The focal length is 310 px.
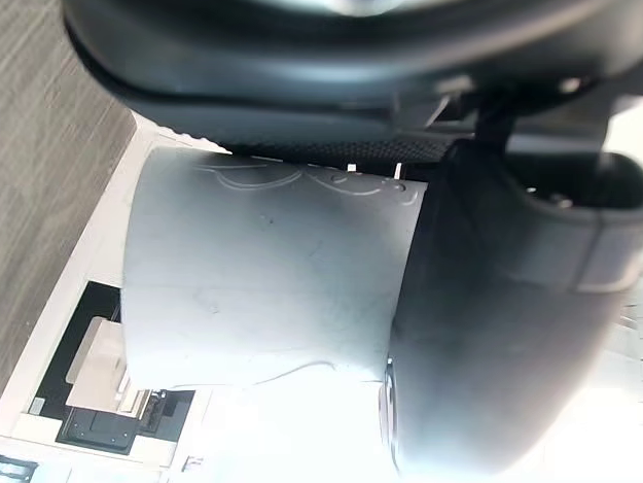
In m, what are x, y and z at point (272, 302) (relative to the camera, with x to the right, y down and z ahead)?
(-0.011, 0.014, 0.071)

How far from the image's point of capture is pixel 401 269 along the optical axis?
0.243ft

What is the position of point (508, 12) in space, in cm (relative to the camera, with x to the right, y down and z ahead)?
(2.4, -3.0, 3.9)

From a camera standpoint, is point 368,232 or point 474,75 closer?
point 474,75

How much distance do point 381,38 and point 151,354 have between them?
78 mm

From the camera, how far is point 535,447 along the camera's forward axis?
0.193ft

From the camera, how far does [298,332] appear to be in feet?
0.236

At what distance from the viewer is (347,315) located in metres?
0.072

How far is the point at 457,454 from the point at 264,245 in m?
0.063

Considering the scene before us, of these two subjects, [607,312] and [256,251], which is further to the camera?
[256,251]

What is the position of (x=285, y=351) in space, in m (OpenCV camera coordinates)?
(-0.008, 0.026, 0.072)

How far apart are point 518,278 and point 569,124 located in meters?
0.024

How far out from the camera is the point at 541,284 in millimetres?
43

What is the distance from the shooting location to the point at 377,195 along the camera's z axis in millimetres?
81

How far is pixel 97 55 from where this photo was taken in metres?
0.053

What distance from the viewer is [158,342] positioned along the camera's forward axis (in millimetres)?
71

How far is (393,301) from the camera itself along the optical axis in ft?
0.241

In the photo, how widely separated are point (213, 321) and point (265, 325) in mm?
12

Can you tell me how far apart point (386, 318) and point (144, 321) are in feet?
0.184

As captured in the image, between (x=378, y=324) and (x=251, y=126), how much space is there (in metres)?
0.053

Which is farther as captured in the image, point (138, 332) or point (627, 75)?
point (138, 332)
